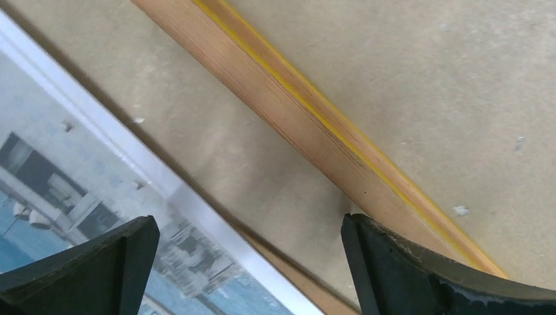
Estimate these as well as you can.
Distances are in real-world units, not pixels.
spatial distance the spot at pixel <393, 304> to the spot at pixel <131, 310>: 0.093 metres
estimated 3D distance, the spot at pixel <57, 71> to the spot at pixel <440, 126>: 0.164 metres
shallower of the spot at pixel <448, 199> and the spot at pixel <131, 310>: the spot at pixel <131, 310>
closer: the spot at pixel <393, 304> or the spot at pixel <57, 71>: the spot at pixel <393, 304>
